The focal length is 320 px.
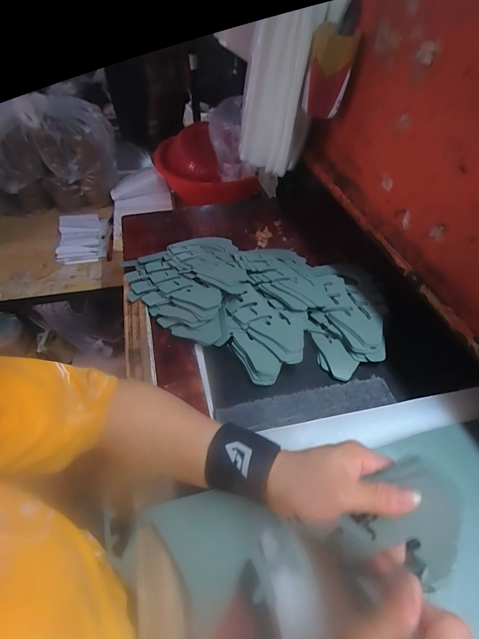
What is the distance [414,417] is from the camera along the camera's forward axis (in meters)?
0.371

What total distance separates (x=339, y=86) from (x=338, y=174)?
0.491ft

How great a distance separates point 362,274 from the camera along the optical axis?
559mm

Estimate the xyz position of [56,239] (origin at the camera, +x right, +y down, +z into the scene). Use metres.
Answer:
(-0.535, -0.235, 0.933)

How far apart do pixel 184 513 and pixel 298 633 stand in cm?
12.8

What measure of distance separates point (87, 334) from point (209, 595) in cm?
94.8

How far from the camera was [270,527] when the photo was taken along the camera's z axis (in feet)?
0.936

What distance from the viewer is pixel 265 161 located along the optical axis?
1.896 ft

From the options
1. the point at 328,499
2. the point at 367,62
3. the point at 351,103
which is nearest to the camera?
the point at 328,499

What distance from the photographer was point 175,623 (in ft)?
0.886

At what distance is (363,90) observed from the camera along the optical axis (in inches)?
19.33

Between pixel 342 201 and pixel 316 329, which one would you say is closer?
pixel 316 329

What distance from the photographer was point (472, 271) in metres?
0.362

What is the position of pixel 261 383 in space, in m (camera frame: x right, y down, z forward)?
(0.029, 0.085, 0.423)

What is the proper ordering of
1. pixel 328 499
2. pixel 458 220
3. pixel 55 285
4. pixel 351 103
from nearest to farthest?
pixel 328 499 < pixel 458 220 < pixel 351 103 < pixel 55 285

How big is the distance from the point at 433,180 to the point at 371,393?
28.0cm

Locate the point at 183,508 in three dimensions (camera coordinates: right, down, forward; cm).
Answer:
(-5.4, 18.3, 30.6)

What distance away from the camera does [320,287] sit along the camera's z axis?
0.508m

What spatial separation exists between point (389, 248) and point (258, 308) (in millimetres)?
206

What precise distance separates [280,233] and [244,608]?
0.598m

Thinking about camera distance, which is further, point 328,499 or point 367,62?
point 367,62

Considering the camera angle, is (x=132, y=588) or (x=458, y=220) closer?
(x=132, y=588)

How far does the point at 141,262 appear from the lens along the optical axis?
0.551m
